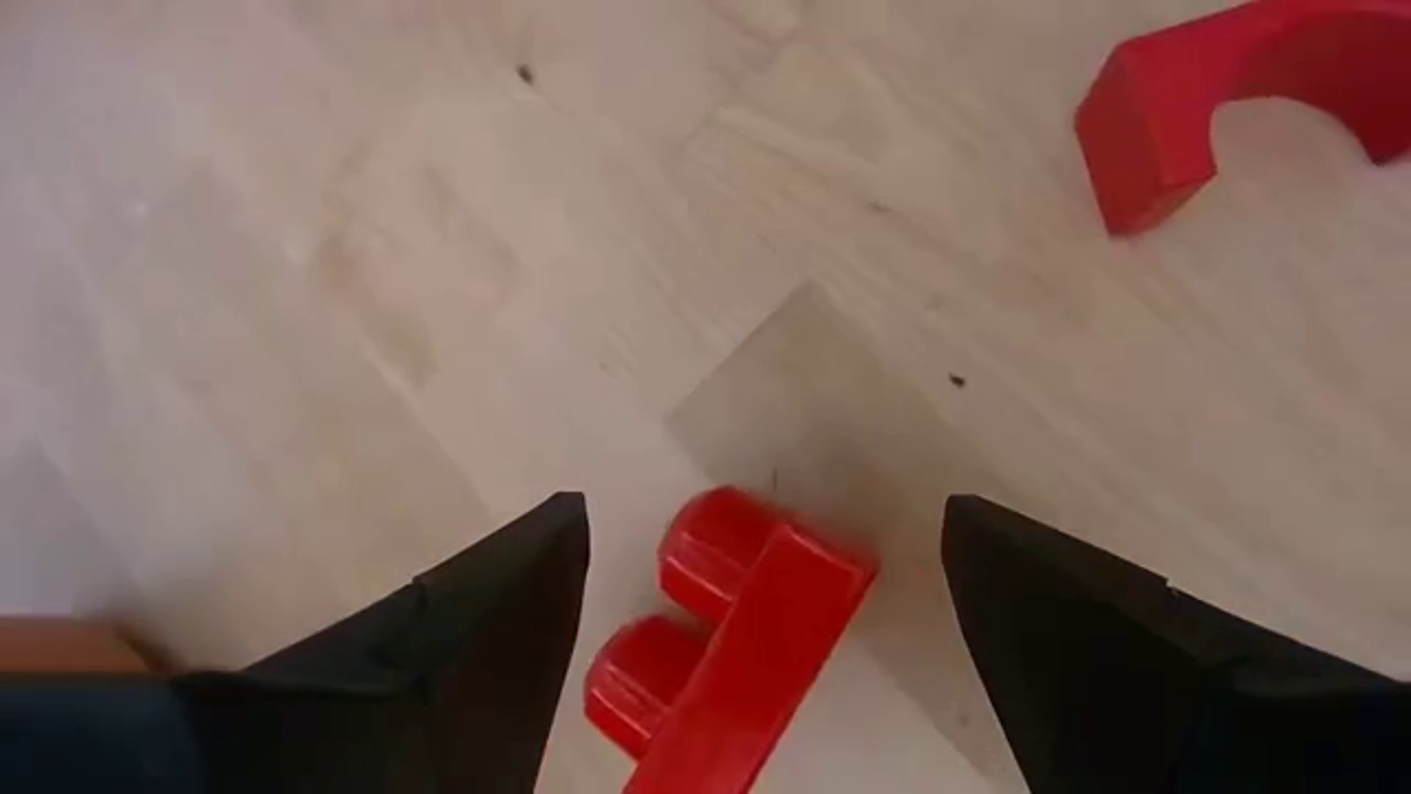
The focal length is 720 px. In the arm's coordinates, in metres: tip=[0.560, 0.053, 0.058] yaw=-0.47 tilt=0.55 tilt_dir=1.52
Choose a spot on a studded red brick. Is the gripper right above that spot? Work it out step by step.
Studded red brick: at (728, 640)
Where the gripper would land: (797, 526)
Gap right in the picture ≈ -0.013 m
Gap up in the picture ≈ -0.020 m
Picture right, in the arm's axes = (cos(yaw), sin(yaw)) = (cos(-0.47), sin(-0.47)) = (0.892, -0.453)
Picture up, in the arm's axes = (-sin(yaw), cos(yaw)) = (0.453, 0.892)
Move = gap right × picture right + gap up × picture up = -0.013 × (0.892, -0.453) + (-0.020) × (0.453, 0.892) = (-0.021, -0.012) m
Goal = tip + move = (0.560, 0.053) + (-0.021, -0.012) = (0.539, 0.041) m
Distance to move = √((-0.021)² + (-0.012)²) = 0.024 m
Lined up (within 0.02 m)? 0.024 ≥ 0.02, so no
